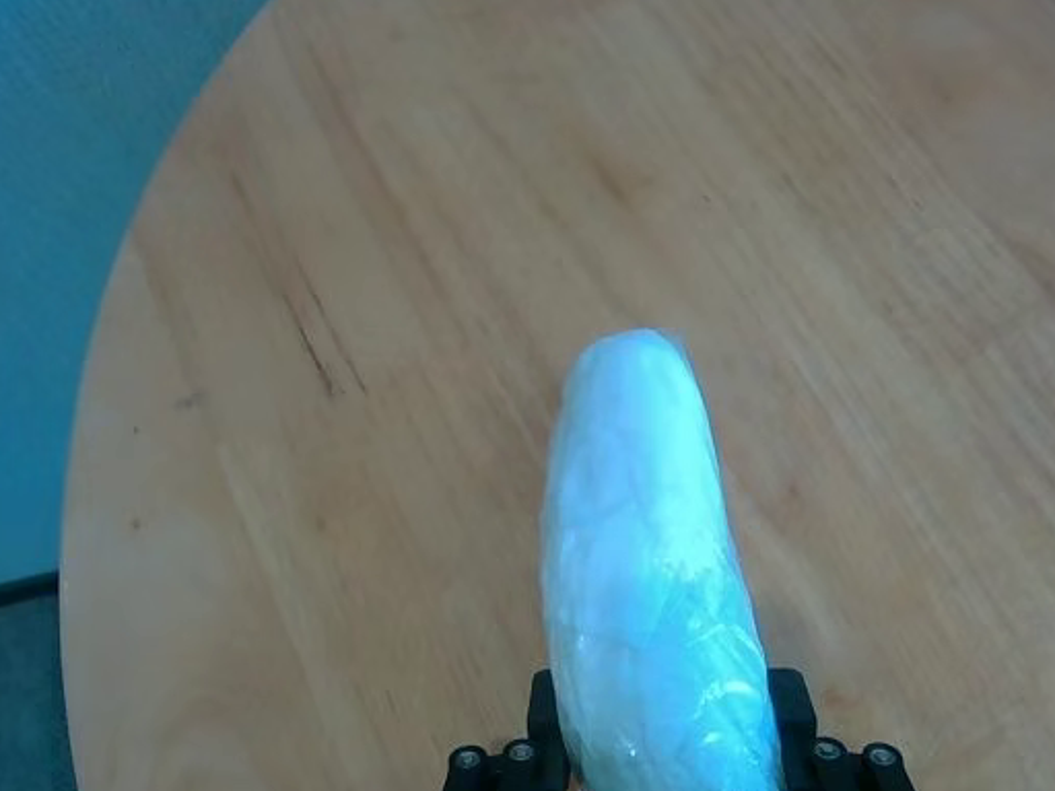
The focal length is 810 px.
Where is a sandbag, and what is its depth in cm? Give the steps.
Position in the image: (645, 563)
Endpoints: (543, 621), (743, 581)
Size in pixels = sqrt((743 - 543)**2 + (621 - 581)**2) = 204 px
Actual size ~ 4.1 cm
Distance from the camera = focal length * actual size / size in pixels = 810 * 4.1 / 204 = 16.3 cm
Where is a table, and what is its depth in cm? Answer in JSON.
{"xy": [959, 277], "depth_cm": 23.4}
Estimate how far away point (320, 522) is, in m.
0.212
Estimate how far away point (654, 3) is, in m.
0.274
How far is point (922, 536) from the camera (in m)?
0.208
